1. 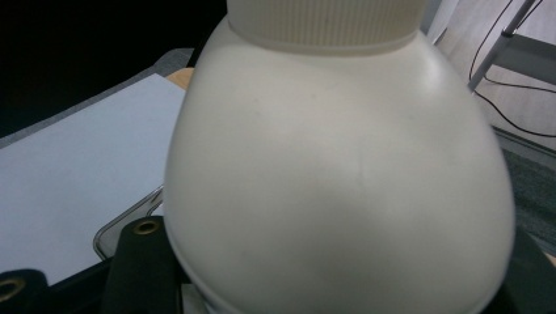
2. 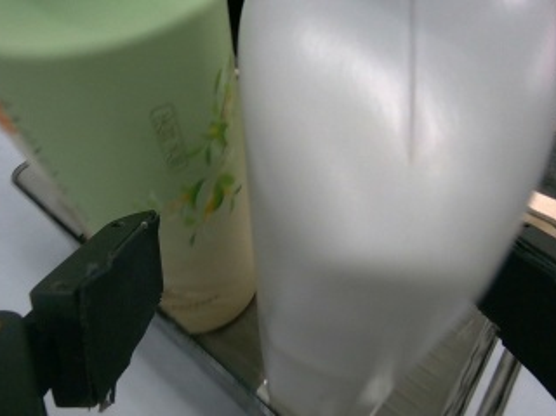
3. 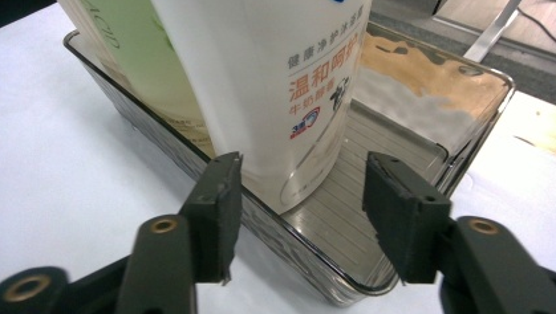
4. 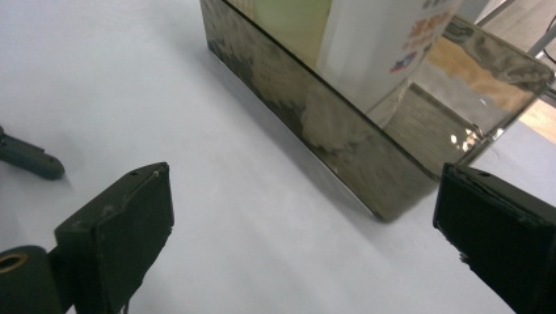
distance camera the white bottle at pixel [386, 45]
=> 15.6 centimetres.
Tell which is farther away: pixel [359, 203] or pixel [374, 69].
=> Pixel [359, 203].
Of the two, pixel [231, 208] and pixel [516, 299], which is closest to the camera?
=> Pixel [516, 299].
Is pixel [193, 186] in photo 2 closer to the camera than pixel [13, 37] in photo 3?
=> Yes.
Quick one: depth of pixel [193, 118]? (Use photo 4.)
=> 25.8 centimetres.
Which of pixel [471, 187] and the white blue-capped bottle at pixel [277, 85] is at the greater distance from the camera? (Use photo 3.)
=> Pixel [471, 187].
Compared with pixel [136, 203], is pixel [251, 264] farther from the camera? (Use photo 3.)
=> No.
